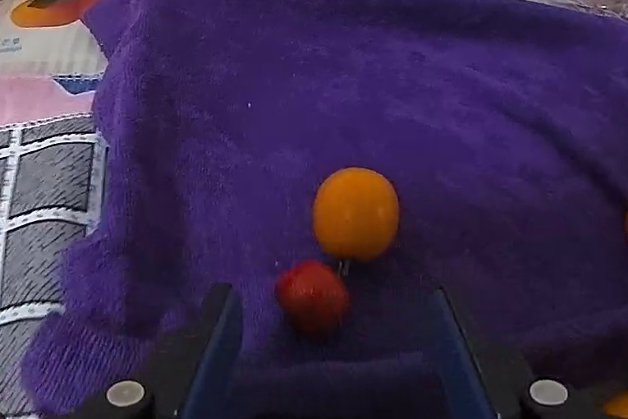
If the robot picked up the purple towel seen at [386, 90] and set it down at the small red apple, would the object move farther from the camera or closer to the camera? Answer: closer
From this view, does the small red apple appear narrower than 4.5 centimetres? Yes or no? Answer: yes
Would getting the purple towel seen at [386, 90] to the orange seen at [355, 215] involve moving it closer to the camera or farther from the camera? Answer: closer
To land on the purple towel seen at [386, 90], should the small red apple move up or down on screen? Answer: up
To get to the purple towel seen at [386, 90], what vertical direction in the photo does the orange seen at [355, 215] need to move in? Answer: up
